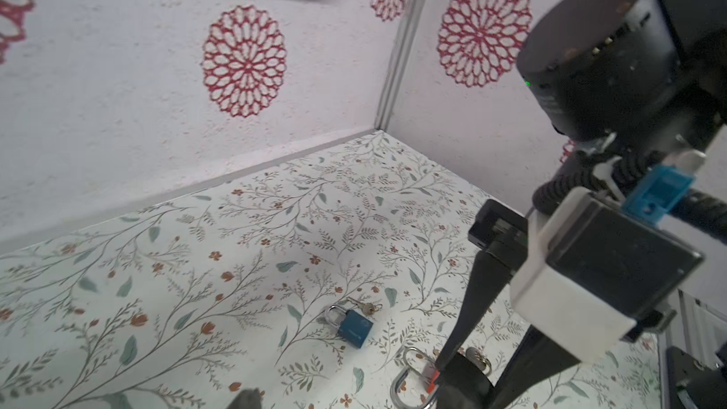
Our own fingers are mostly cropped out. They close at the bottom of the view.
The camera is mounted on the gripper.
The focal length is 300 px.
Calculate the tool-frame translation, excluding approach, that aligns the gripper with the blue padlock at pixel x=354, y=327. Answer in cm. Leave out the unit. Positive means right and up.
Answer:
[1.1, -18.4]
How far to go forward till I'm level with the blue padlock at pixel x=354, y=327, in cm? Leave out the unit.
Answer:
22.8
